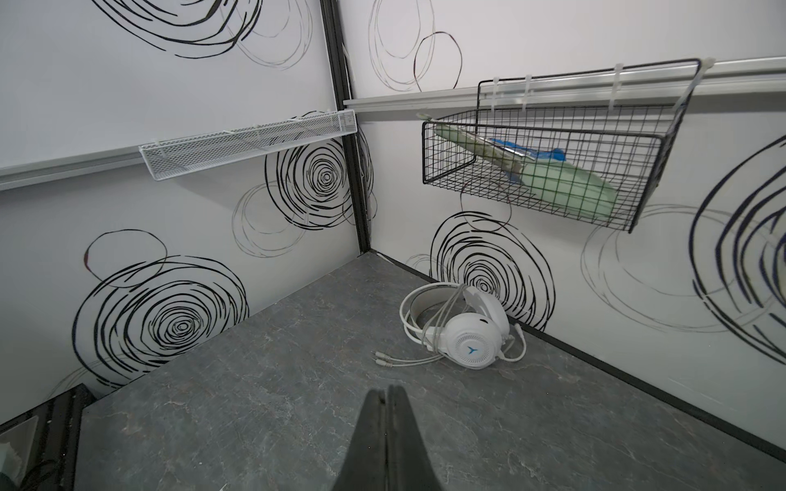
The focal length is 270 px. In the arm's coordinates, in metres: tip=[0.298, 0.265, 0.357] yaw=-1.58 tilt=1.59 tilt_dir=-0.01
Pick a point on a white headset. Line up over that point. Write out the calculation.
White headset: at (468, 338)
Going straight down, the gripper lands: below the picture
Offset right in the picture: about 0.121 m
Offset up in the picture: about 0.291 m
Picture right, in the arm's axes = (cos(yaw), sin(yaw)) = (cos(-1.58), sin(-1.58)) = (-0.009, -1.000)
Picture up, in the arm's axes = (-sin(yaw), cos(yaw)) = (1.000, -0.009)
Move = offset right * picture right + offset up * picture up = 0.121 * (-0.009, -1.000) + 0.291 * (1.000, -0.009) = (0.290, -0.124) m
Target = tip + move = (0.298, 0.265) + (0.290, -0.124) = (0.588, 0.141) m
Distance to move = sqrt(0.290^2 + (-0.124)^2) = 0.315 m
Lined up already (within 0.02 m)? 0.315 >= 0.02, so no
